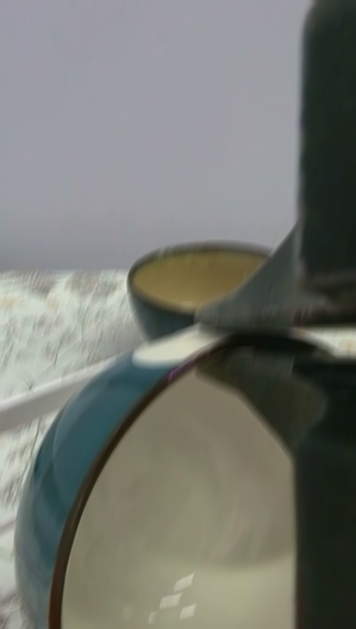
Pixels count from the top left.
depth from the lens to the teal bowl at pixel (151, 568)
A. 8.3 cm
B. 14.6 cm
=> B. 14.6 cm
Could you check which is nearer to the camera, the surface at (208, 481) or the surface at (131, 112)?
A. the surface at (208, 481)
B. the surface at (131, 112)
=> A. the surface at (208, 481)
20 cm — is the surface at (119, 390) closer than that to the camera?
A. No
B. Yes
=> B. Yes
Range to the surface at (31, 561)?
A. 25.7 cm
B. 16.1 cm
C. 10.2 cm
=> C. 10.2 cm
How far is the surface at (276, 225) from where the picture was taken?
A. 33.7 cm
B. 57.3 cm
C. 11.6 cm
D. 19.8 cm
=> B. 57.3 cm
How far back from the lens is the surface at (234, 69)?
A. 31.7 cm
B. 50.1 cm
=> B. 50.1 cm
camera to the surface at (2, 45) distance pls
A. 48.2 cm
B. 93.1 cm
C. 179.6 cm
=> A. 48.2 cm
